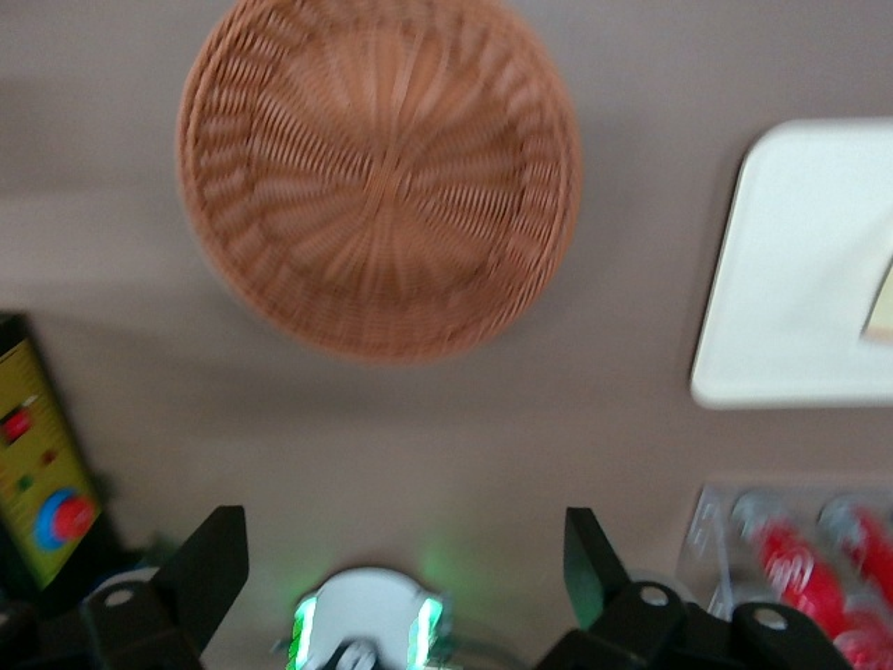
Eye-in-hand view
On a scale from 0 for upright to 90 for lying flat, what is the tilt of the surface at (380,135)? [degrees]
88 degrees
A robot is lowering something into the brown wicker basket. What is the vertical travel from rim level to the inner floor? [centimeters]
4.4 cm
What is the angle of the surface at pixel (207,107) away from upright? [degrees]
32 degrees
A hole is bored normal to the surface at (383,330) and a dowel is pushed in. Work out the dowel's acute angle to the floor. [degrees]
34 degrees
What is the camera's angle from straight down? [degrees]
29 degrees
